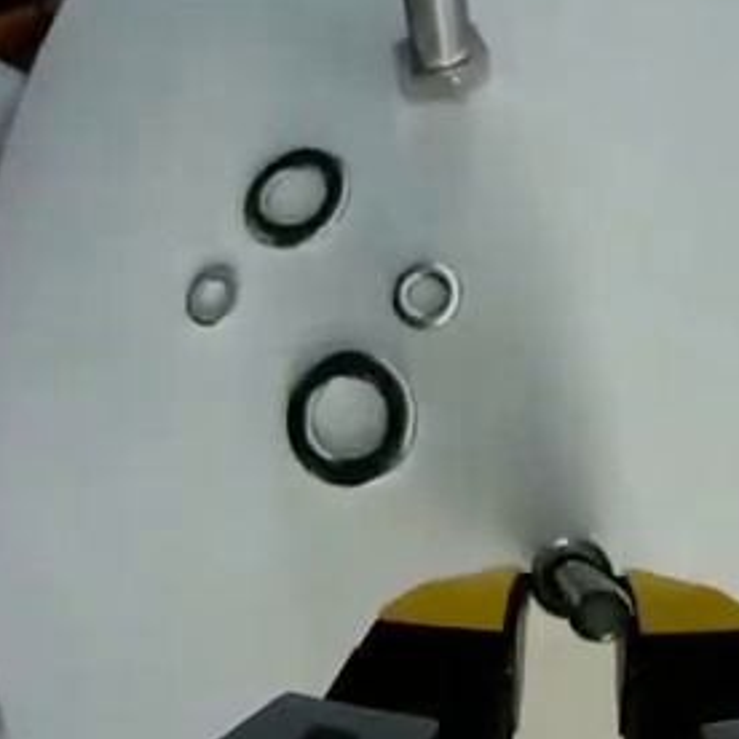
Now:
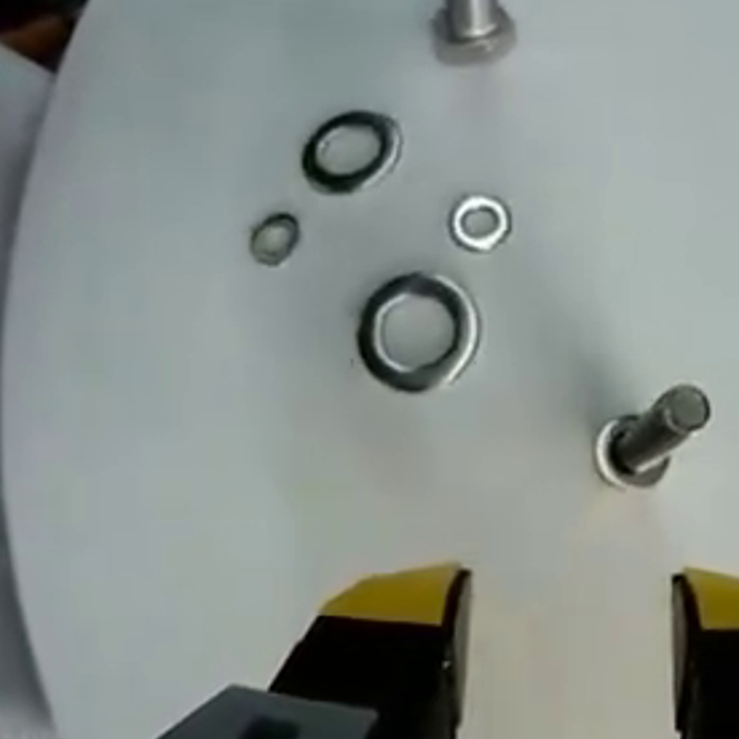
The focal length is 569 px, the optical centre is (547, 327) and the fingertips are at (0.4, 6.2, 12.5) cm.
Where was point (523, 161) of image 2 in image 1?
[487, 210]
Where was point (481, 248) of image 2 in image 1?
[427, 323]
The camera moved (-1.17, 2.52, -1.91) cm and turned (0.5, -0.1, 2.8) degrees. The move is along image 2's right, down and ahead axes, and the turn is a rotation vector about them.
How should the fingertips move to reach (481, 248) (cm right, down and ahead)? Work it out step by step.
In image 1: (427, 323)
Lens distortion: small
Without the rotation = (427, 323) rotated by (-0.5, 0.1, -2.8) degrees = (428, 334)
Disparity in y = 334 − 248 = 86 px
Pixels from centre = 334 − 327 = 7 px
Depth = (focal length × move down − pixels from centre × move ahead) / disparity = (569 × 2.52 − 7 × (-1.91)) / 86 = (1433.88 − (-13.37)) / 86 = 1447.25 / 86 = 16.8 cm
Right of the camera = (x − centre x) × depth / focal length = (481 − 547) × 16.8 / 569 = -1.9 cm
Down from the camera = (y − centre y) × depth / focal length = (248 − 327) × 16.8 / 569 = -2.3 cm
From the fingertips = (right, down, depth) − fingertips = (-1.9, -2.3, 16.8) − (0.4, 6.2, 12.5) = (-2.3, -8.5, 4.3) cm
Between the fingers? no
